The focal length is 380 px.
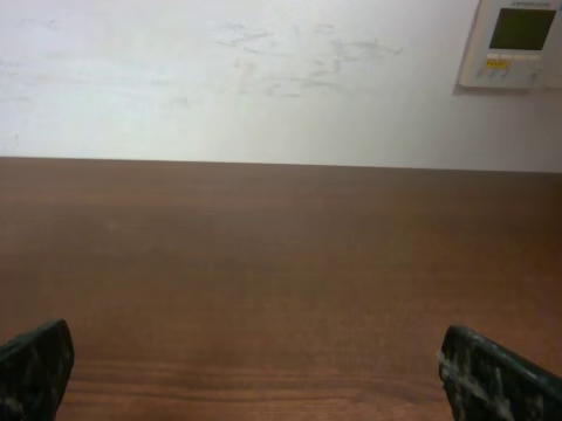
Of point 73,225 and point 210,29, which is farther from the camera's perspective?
point 210,29

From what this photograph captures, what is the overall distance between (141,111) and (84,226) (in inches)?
8.63

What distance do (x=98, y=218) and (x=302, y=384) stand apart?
0.316 m

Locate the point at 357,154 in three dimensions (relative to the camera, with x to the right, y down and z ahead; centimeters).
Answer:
(12.6, -9.2, 63.7)

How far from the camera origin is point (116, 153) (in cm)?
60.0

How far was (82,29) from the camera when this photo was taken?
50.7 cm

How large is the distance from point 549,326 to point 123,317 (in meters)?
0.378

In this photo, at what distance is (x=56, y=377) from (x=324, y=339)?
25.8 centimetres

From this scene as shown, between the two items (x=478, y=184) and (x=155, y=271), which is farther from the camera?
(x=478, y=184)

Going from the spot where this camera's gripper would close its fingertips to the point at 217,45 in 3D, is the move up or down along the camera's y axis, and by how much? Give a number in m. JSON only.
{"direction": "up", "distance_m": 0.270}

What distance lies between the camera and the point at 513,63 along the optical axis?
57.5 cm

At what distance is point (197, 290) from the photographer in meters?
0.355

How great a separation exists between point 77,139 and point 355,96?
44.0cm

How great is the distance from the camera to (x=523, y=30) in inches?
21.69

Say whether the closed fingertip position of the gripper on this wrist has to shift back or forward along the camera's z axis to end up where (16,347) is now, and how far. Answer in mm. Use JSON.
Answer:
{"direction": "back", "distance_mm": 22}

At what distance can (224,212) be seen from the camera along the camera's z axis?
48.4cm

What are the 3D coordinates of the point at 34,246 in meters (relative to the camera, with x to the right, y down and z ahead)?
(-0.266, 0.039, 0.393)

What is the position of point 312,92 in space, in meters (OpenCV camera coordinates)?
(0.046, -0.178, 0.579)

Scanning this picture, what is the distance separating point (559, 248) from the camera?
469 millimetres

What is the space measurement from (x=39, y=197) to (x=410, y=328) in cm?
47.1

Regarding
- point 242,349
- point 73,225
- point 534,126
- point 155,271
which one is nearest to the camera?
point 242,349

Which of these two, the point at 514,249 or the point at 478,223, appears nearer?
the point at 514,249

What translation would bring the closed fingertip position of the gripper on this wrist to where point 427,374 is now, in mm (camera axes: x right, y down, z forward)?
(117, 91, 201)

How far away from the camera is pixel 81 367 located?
27.3 centimetres

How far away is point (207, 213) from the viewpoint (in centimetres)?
47.8

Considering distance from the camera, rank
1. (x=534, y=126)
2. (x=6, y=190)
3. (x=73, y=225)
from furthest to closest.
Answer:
(x=534, y=126) → (x=6, y=190) → (x=73, y=225)

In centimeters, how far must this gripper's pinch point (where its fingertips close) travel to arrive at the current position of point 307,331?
24.0
